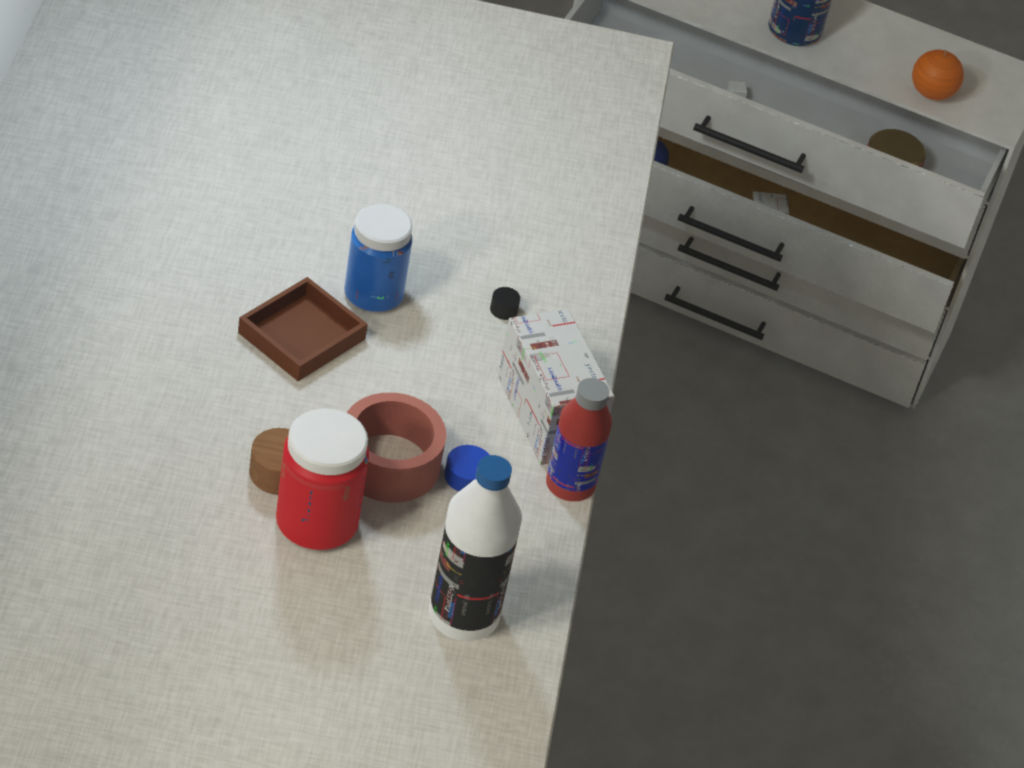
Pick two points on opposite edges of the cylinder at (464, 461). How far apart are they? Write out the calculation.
Real size ≈ 4.8 cm
Opposite edges: (450, 486), (474, 445)
Size in the image = √((474 - 450)² + (486 - 445)²) = 48 px
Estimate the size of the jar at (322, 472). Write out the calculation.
Real size ≈ 13.2 cm
Opposite edges: (312, 548), (332, 409)
Size in the image = √((332 - 312)² + (548 - 409)²) = 140 px
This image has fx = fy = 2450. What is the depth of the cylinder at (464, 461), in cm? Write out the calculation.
Distance = focal length · real size / size in the image = 2450 · 4.8 / 48 = 245.0 cm
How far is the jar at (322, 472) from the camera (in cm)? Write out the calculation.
Distance = focal length · real size / size in the image = 2450 · 13.2 / 140 = 231.0 cm
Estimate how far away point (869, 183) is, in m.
3.461
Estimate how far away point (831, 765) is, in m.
3.343
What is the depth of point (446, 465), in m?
2.353
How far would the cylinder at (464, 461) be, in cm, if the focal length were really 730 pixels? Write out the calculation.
Distance = focal length · real size / size in the image = 730 · 4.8 / 48 = 73.0 cm
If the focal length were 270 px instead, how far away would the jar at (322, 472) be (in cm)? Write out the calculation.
Distance = focal length · real size / size in the image = 270 · 13.2 / 140 = 25.5 cm
